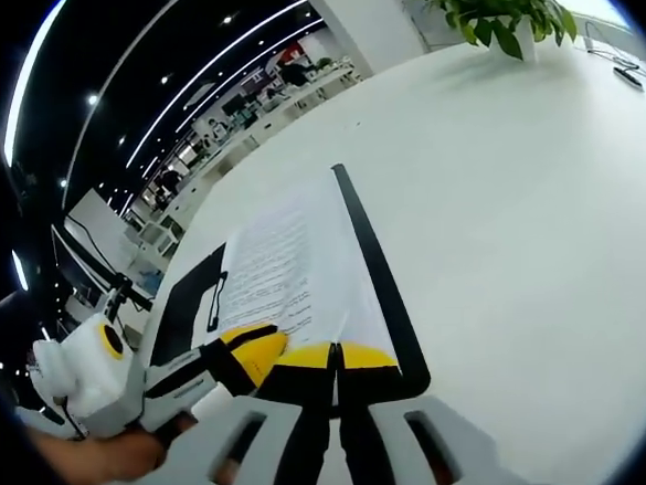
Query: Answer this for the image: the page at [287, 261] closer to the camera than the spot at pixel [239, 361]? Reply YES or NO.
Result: NO
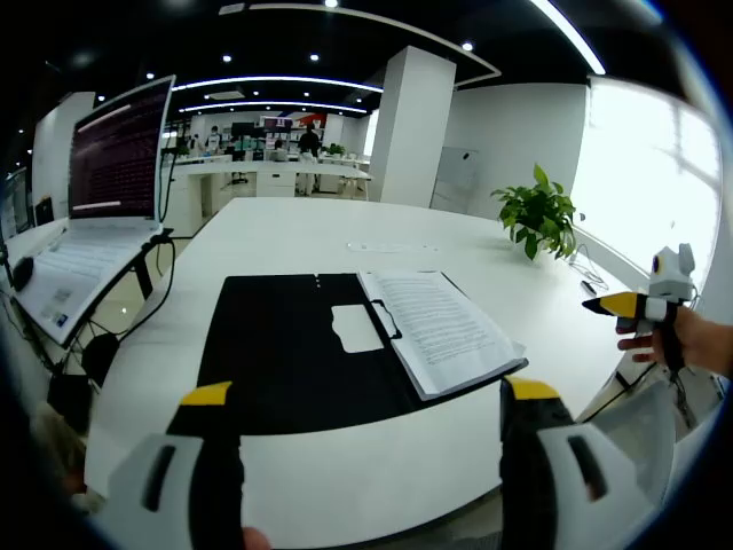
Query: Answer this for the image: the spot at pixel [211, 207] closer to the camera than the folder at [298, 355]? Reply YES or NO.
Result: NO
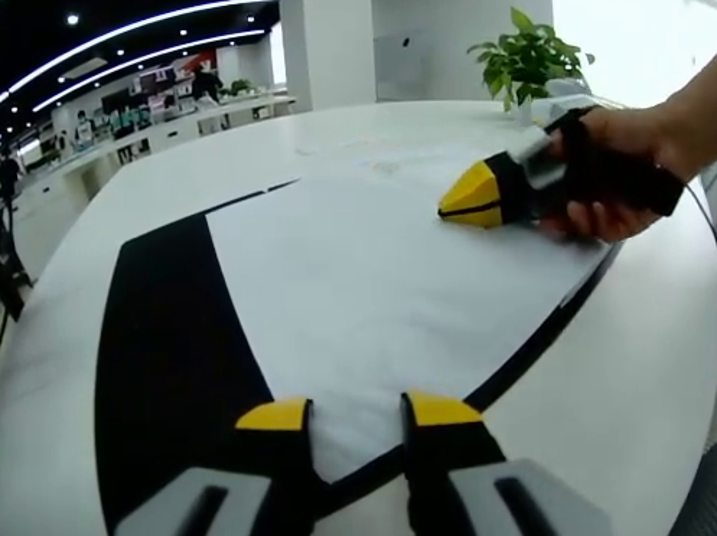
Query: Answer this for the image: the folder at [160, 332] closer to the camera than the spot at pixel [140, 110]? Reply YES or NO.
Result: YES
